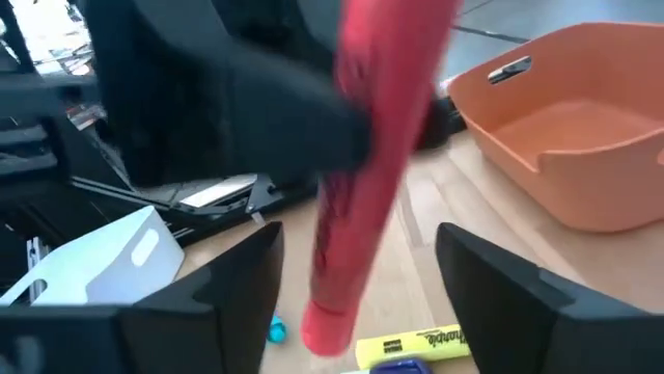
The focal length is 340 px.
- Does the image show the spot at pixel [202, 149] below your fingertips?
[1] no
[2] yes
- [1]
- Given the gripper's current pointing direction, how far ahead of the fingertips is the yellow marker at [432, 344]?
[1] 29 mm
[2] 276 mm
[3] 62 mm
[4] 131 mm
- [3]
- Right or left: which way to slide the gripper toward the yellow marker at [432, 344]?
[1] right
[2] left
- [1]
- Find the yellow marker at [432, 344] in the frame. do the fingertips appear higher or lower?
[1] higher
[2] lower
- [1]
